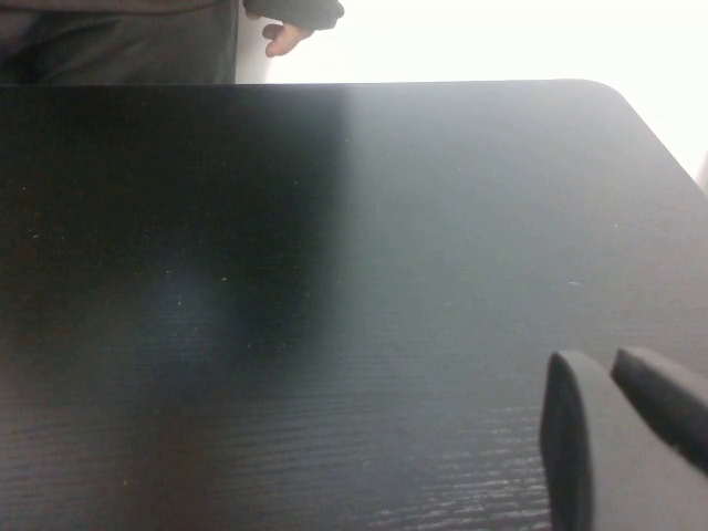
Out of the spot at pixel x=322, y=86 and the spot at pixel x=506, y=479, closest to the camera is the spot at pixel x=506, y=479.
